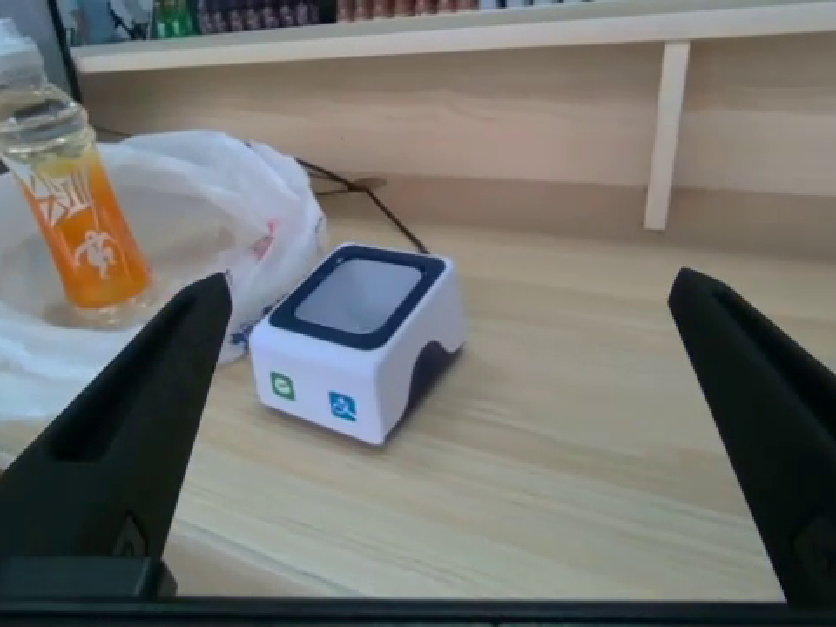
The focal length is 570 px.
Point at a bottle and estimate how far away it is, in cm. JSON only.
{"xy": [37, 128], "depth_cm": 41.6}
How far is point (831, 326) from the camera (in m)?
0.37
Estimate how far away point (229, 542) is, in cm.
29.6
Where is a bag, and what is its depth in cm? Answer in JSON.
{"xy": [223, 211], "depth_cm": 58.4}
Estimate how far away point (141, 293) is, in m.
0.51
